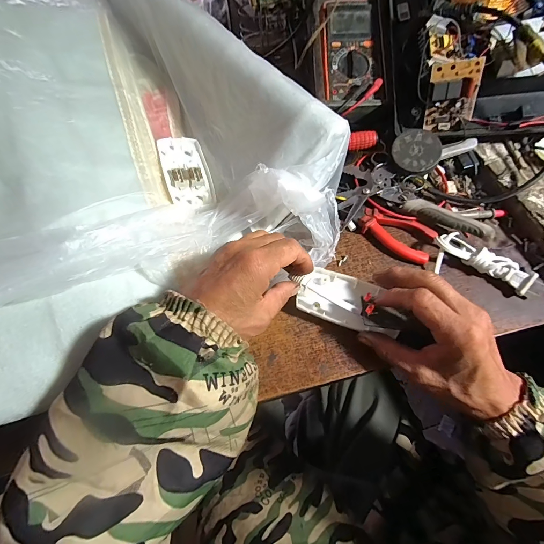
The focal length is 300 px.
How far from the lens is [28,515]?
200mm

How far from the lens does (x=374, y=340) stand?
288 mm

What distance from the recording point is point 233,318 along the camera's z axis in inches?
9.40

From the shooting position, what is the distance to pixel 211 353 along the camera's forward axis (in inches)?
8.69

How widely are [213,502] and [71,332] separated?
1.368ft

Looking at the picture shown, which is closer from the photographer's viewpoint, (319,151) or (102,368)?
(102,368)

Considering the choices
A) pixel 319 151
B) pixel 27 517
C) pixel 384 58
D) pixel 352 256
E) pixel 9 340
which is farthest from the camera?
pixel 384 58

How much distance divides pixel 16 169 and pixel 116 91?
0.164 metres

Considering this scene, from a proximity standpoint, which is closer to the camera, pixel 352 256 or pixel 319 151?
pixel 319 151

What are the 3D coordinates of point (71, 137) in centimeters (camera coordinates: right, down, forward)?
(-20.8, -13.9, 31.0)

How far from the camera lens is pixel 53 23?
36.6cm

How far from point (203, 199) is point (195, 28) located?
7.52 inches

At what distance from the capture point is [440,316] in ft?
0.798

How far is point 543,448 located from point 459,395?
6.4 cm

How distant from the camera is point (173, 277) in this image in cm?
29.2

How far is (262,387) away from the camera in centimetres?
29.4

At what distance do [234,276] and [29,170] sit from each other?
0.745ft

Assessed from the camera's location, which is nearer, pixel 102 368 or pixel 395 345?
pixel 102 368

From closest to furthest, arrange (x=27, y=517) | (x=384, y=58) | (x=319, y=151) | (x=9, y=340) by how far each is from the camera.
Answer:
(x=27, y=517), (x=9, y=340), (x=319, y=151), (x=384, y=58)

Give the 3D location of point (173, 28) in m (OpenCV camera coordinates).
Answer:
(-0.117, -0.291, 0.357)

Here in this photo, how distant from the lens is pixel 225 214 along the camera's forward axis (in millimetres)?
336

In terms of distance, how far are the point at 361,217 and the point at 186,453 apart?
306 millimetres

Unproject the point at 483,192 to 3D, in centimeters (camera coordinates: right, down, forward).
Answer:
(27.6, -10.4, 39.1)
